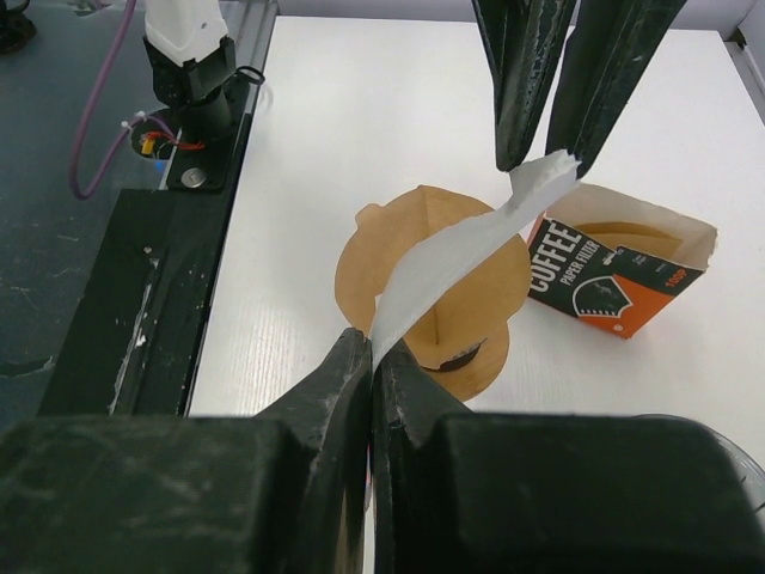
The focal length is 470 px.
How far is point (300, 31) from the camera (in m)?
0.719
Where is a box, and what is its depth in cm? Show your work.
Position in the image: (614, 256)
Endpoints: (533, 231), (685, 288)
Span in the image = sqrt((685 - 533)^2 + (288 - 231)^2) = 162 px
Actual span ≈ 13.4 cm
Depth = focal length * actual span / span in the image = 470 * 13.4 / 162 = 38.9 cm
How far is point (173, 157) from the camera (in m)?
0.586
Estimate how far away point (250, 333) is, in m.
0.483
